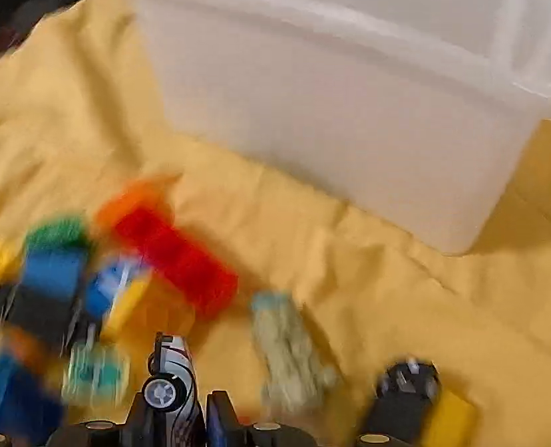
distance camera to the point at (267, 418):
21.8 centimetres
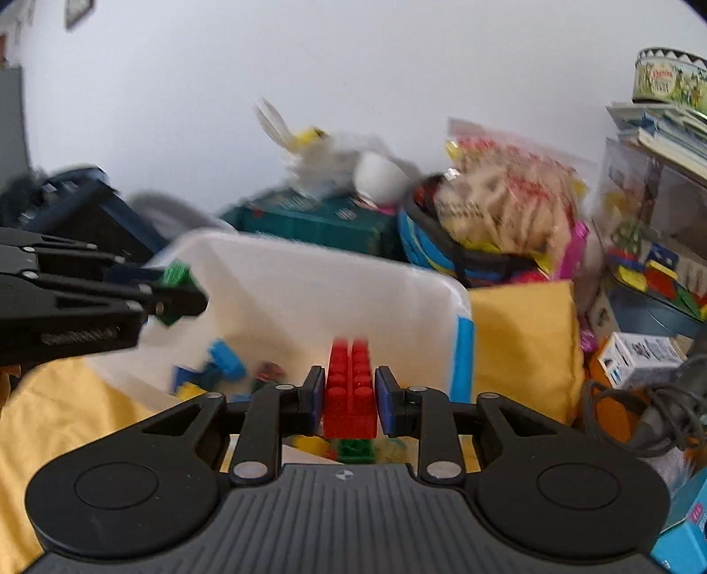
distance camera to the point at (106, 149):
88.3 centimetres
